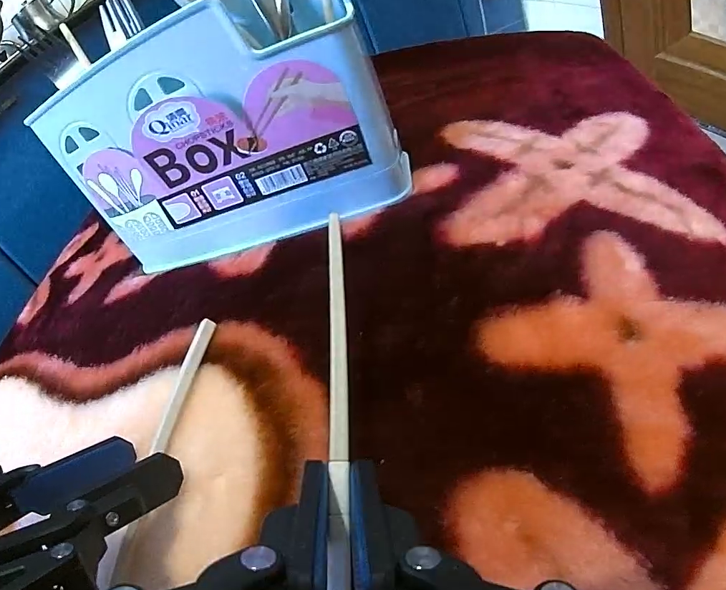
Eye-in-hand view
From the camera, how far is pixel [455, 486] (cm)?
About 12.2cm.

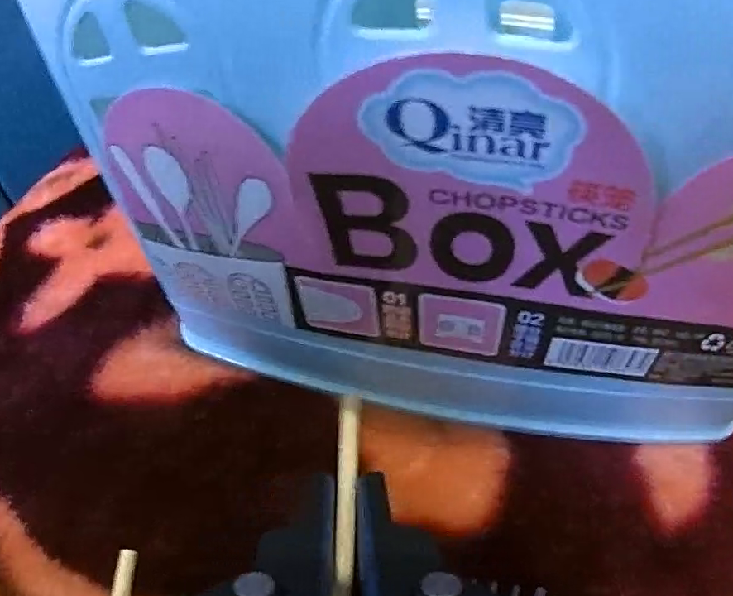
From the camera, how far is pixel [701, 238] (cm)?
About 7.6cm.

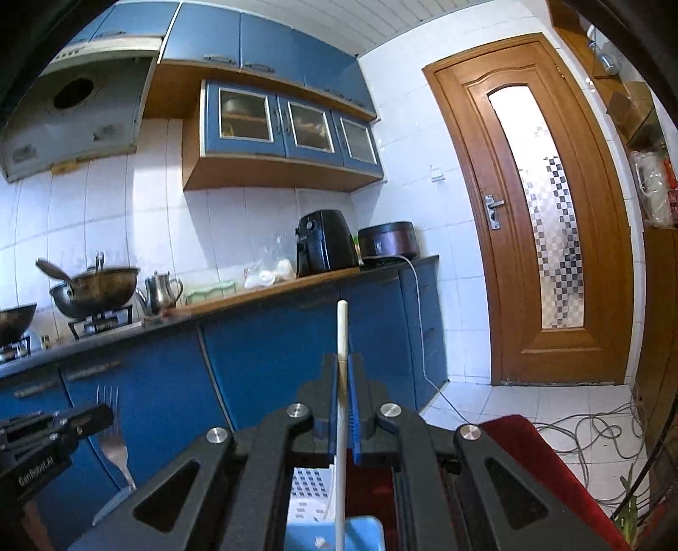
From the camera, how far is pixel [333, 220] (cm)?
About 112.0cm.

